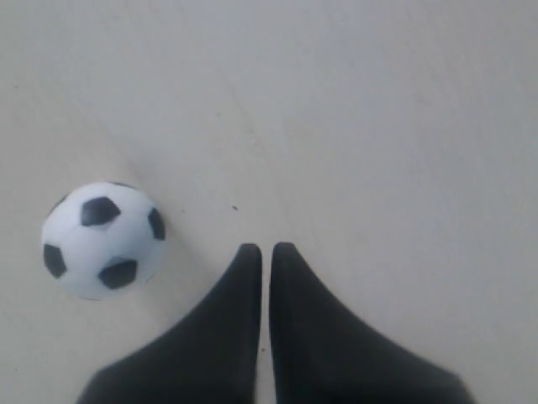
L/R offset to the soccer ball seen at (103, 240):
left: 4.7 cm
